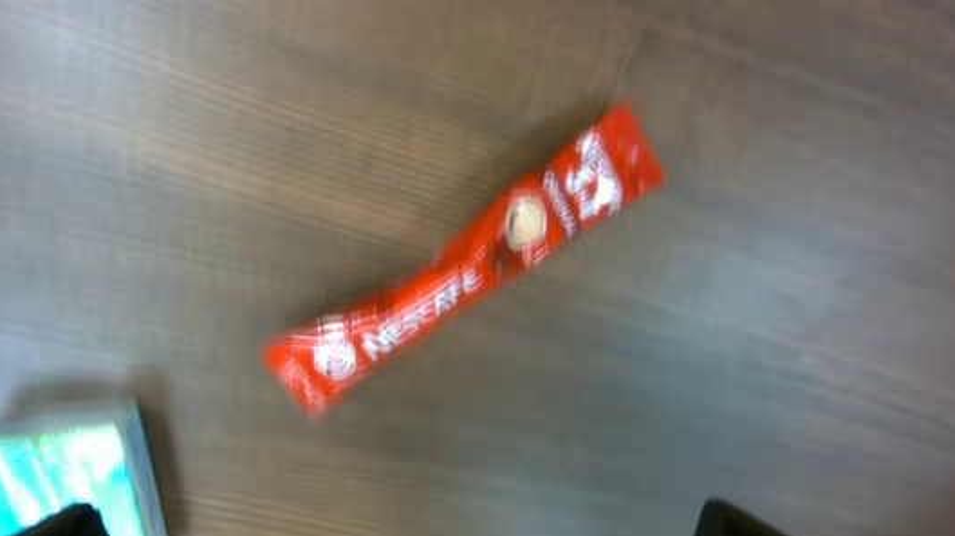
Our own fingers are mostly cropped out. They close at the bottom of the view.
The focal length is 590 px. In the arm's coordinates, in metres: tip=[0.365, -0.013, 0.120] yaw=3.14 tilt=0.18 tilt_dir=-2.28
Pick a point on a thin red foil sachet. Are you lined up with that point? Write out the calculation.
Thin red foil sachet: at (603, 172)
Going straight down, the gripper lands at: (359, 321)
Gap right in the image ≈ 0.086 m
Gap up in the image ≈ 0.050 m
Image right, in the arm's axes = (cos(yaw), sin(yaw)) = (cos(3.14), sin(3.14)) = (-1.000, 0.002)
Image up, in the arm's axes = (-sin(yaw), cos(yaw)) = (-0.002, -1.000)
Move = gap right × image right + gap up × image up = 0.086 × (-1.000, 0.002) + 0.050 × (-0.002, -1.000) = (-0.086, -0.050) m
New position = tip + move = (0.365, -0.013) + (-0.086, -0.050) = (0.279, -0.063) m
Distance to move = √((-0.086)² + (-0.050)²) = 0.099 m
Lined up (within 0.02 m)? 0.099 ≥ 0.02, so no
